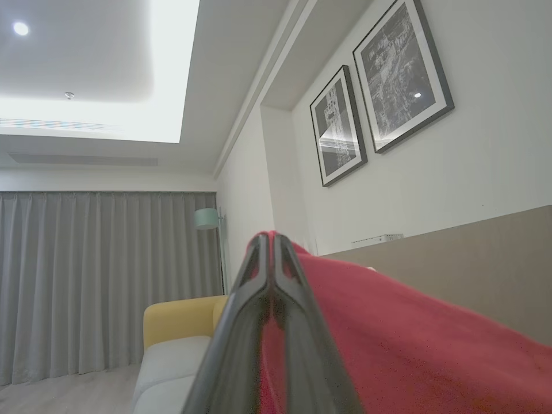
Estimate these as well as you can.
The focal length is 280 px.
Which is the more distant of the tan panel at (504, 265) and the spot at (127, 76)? The spot at (127, 76)
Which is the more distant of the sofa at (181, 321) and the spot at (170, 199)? The spot at (170, 199)
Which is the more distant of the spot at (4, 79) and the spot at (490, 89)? The spot at (4, 79)
